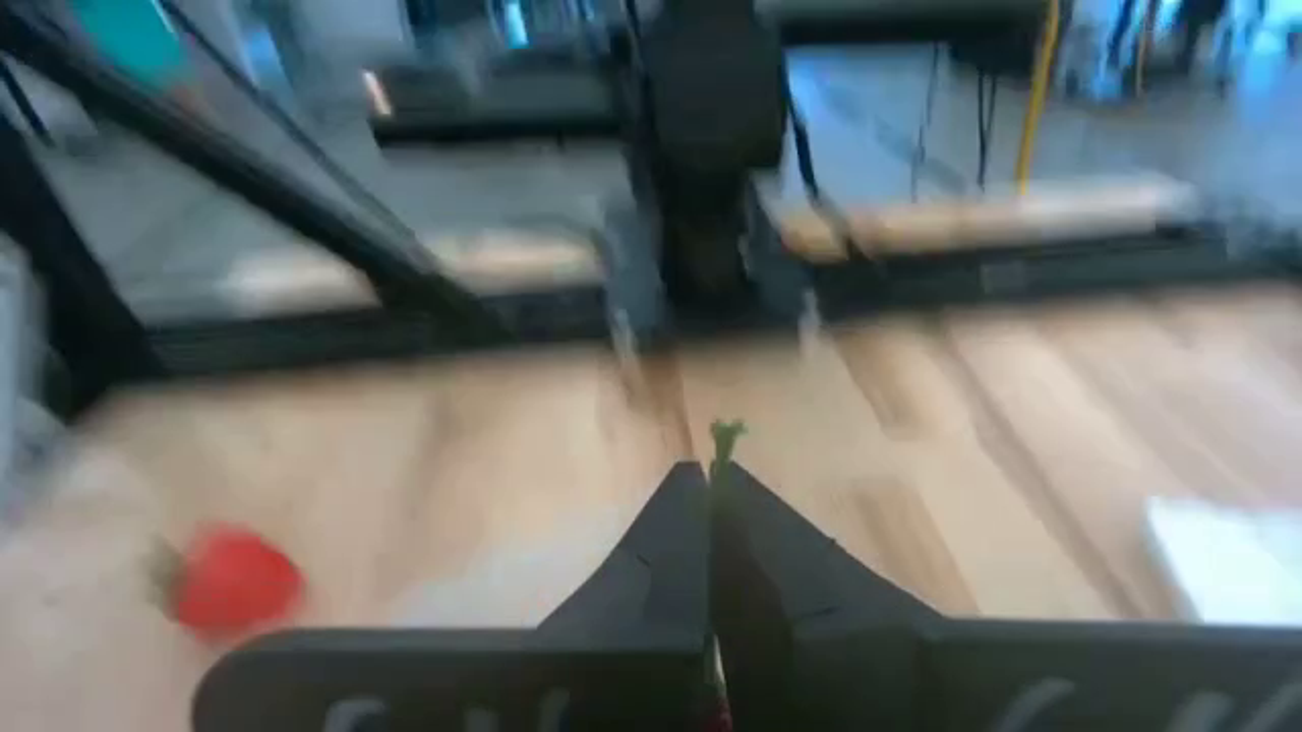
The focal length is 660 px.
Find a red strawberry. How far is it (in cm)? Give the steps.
Pixel: (230, 580)
Edge pixels: (183, 555), (279, 619)
Apparent size = √((279 − 183)² + (619 − 555)²) = 115 px
True size ≈ 4.3 cm
Depth = focal length × true size / apparent size = 660 × 4.3 / 115 = 24.7 cm
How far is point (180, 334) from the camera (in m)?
0.42
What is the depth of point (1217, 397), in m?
0.32
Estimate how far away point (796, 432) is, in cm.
32.4
